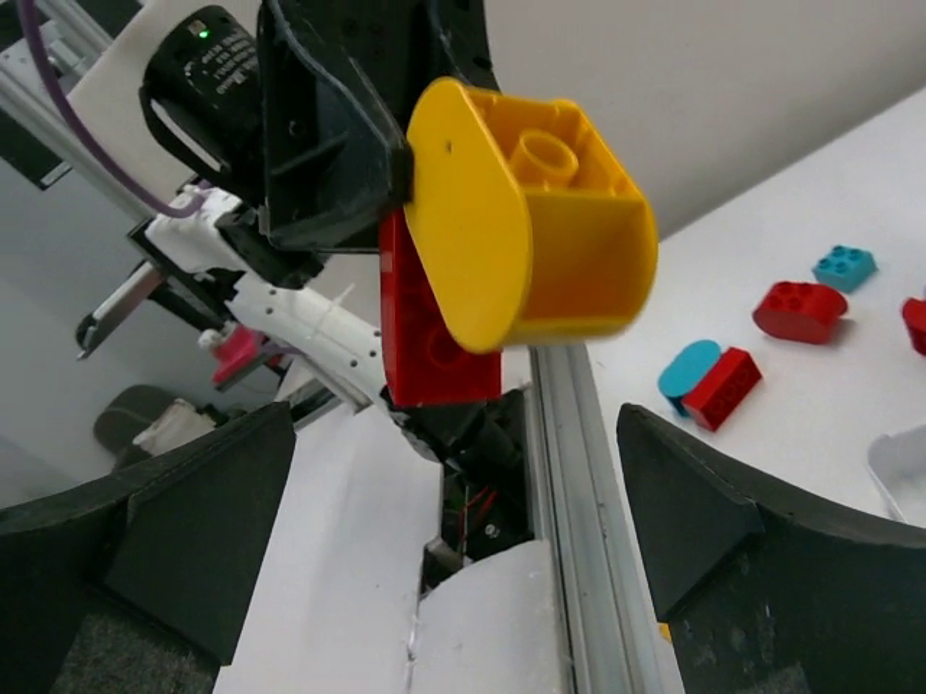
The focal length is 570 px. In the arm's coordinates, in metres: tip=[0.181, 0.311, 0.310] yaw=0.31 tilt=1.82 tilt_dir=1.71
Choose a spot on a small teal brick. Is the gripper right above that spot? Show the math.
Small teal brick: pixel (844, 268)
Going straight down, the gripper lands: below the picture
Error right in the picture ≈ 0.189 m
Error up in the picture ≈ 0.304 m
Picture right, in the arm's axes = (cos(yaw), sin(yaw)) = (cos(0.31), sin(0.31)) = (0.952, 0.305)
Picture up, in the arm's axes = (-sin(yaw), cos(yaw)) = (-0.305, 0.952)
Move = error right * picture right + error up * picture up = 0.189 * (0.952, 0.305) + 0.304 * (-0.305, 0.952) = (0.087, 0.347) m
New position = tip + move = (0.181, 0.311) + (0.087, 0.347) = (0.268, 0.658) m
Length of the move = sqrt(0.087^2 + 0.347^2) = 0.358 m
Lined up (within 0.02 m)? 0.358 >= 0.02, so no
